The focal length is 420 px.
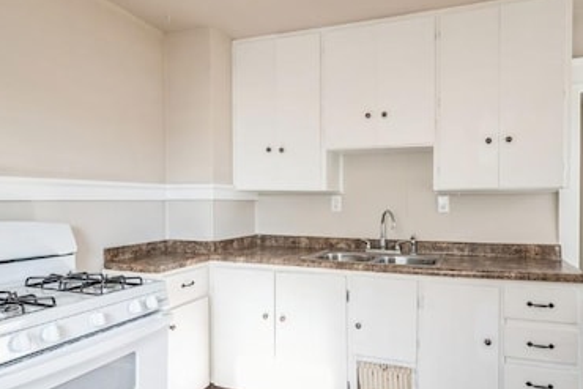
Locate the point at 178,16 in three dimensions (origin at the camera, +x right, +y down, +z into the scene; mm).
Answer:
(-703, -1133, 2767)

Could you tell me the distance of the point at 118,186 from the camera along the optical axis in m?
2.62

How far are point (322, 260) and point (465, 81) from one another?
1353mm

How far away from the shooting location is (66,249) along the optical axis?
2.14 metres

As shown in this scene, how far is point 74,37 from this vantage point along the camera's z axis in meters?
2.39

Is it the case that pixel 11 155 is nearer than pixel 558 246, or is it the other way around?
pixel 11 155

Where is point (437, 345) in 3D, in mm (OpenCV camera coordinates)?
(783, 806, 2175)

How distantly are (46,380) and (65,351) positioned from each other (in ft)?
0.30

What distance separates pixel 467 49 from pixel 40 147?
2.37m

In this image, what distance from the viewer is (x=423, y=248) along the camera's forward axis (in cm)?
280

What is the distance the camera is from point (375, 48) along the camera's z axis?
105 inches

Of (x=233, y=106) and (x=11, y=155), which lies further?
(x=233, y=106)

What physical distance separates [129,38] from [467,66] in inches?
82.0

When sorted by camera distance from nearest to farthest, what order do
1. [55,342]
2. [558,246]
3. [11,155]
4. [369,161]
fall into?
[55,342] < [11,155] < [558,246] < [369,161]

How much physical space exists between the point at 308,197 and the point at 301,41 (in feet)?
3.68

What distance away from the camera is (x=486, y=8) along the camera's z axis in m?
2.36

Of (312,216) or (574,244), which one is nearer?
(574,244)

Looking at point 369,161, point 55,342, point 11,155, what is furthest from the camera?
point 369,161

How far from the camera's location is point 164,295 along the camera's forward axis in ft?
6.33

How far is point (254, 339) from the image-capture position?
8.57 ft

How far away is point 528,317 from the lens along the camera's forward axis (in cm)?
199

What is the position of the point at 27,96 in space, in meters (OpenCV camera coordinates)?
(-1.27, -0.47, 2.15)

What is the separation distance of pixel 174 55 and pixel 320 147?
1.22 meters
